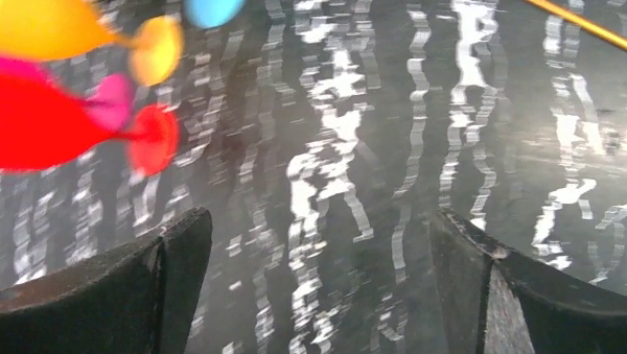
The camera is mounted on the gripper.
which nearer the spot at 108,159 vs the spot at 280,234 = the spot at 280,234
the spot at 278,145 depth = 38.7 cm
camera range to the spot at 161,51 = 48.4 cm
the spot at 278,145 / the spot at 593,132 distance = 23.5 cm
